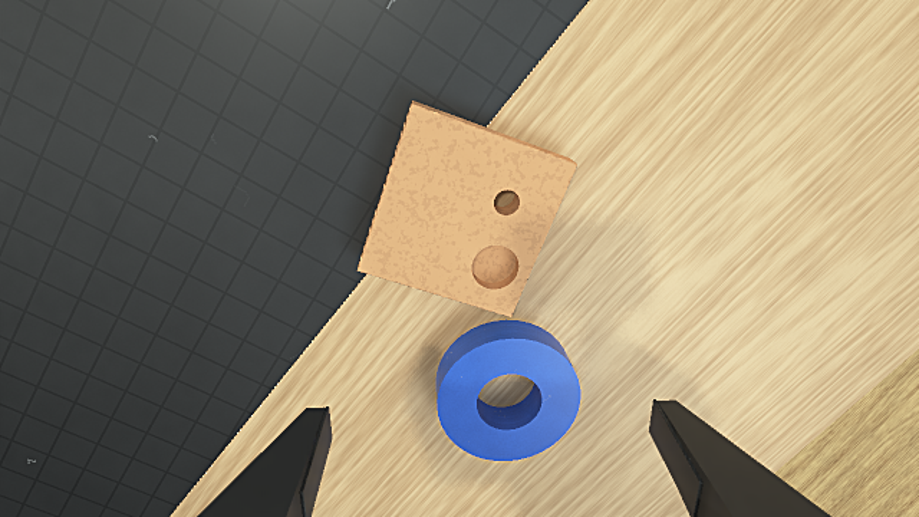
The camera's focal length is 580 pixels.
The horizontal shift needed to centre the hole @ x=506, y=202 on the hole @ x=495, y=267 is 3 centimetres.
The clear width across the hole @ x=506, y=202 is 1 centimetre.
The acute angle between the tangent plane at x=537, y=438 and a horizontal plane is 0°.
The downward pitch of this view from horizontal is 69°.
